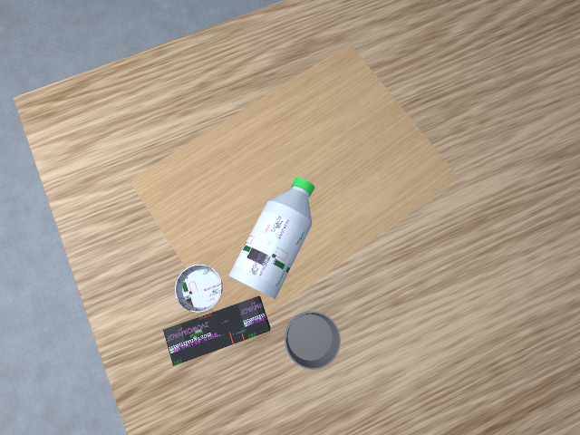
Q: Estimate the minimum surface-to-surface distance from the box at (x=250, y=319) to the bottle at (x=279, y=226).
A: 0.5 centimeters
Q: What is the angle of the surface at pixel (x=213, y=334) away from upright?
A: 90 deg
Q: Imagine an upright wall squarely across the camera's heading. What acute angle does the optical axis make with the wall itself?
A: 12 deg
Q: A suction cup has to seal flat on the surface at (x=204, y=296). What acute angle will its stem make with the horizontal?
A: 90 deg
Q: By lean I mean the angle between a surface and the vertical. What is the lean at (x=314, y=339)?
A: 90 deg
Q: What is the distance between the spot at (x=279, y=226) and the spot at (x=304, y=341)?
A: 16.3 centimeters
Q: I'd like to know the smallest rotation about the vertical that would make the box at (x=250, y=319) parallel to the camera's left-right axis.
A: 19 deg
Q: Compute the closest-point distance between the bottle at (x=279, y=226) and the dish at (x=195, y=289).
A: 1.3 centimeters
